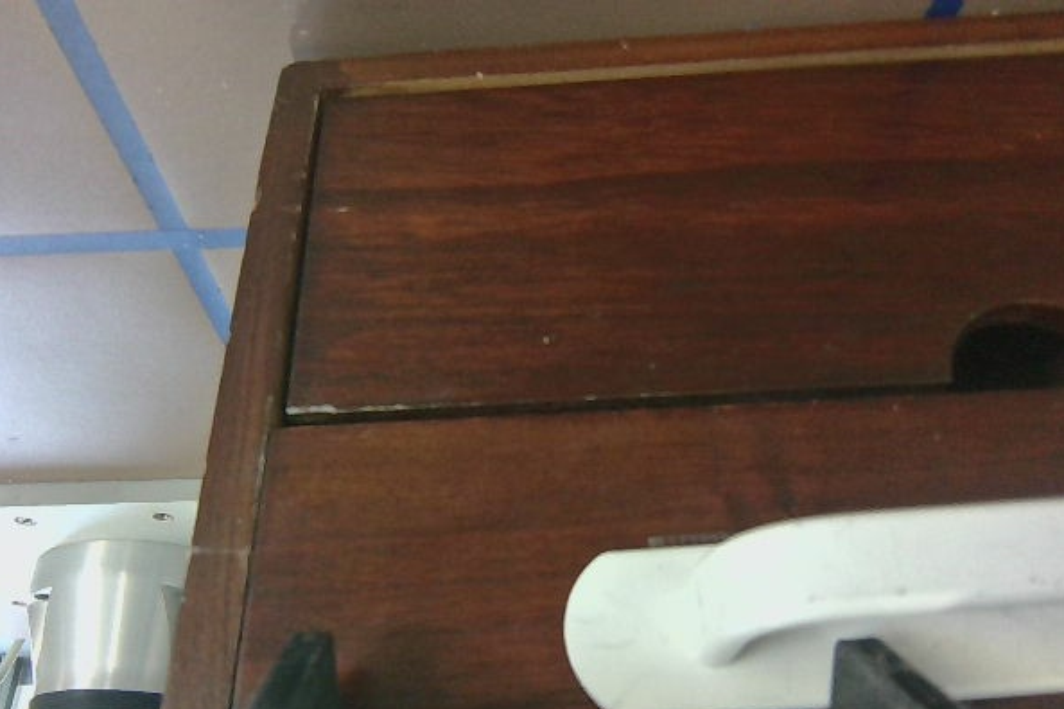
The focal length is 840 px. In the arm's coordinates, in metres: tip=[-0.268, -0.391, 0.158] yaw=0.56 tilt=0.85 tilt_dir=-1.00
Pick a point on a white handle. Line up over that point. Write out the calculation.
White handle: pixel (799, 602)
Where the gripper would land: (560, 68)
Offset right in the image ≈ 0.032 m
Offset up in the image ≈ 0.032 m, ignoring height (the point only appears below the landing spot because of the viewpoint)
Image right, in the arm's axes = (cos(yaw), sin(yaw)) = (cos(0.56), sin(0.56)) = (0.847, 0.531)
Image up, in the arm's axes = (-sin(yaw), cos(yaw)) = (-0.531, 0.847)
Move = offset right × image right + offset up × image up = 0.032 × (0.847, 0.531) + 0.032 × (-0.531, 0.847) = (0.010, 0.044) m
Target = tip + move = (-0.268, -0.391) + (0.010, 0.044) = (-0.258, -0.347) m
Length of the move = √(0.010² + 0.044²) = 0.045 m
Already lined up (within 0.02 m)? 0.045 ≥ 0.02, so no
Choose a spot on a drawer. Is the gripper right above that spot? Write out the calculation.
Drawer: pixel (440, 593)
Where the gripper would land: (560, 68)
Offset right in the image ≈ -0.027 m
Offset up in the image ≈ 0.008 m, ignoring height (the point only appears below the landing spot because of the viewpoint)
Image right, in the arm's axes = (cos(yaw), sin(yaw)) = (cos(0.56), sin(0.56)) = (0.847, 0.531)
Image up, in the arm's axes = (-sin(yaw), cos(yaw)) = (-0.531, 0.847)
Move = offset right × image right + offset up × image up = -0.027 × (0.847, 0.531) + 0.008 × (-0.531, 0.847) = (-0.027, -0.008) m
Target = tip + move = (-0.268, -0.391) + (-0.027, -0.008) = (-0.295, -0.399) m
Length of the move = √((-0.027)² + (-0.008)²) = 0.028 m
Lined up (within 0.02 m)? 0.028 ≥ 0.02, so no
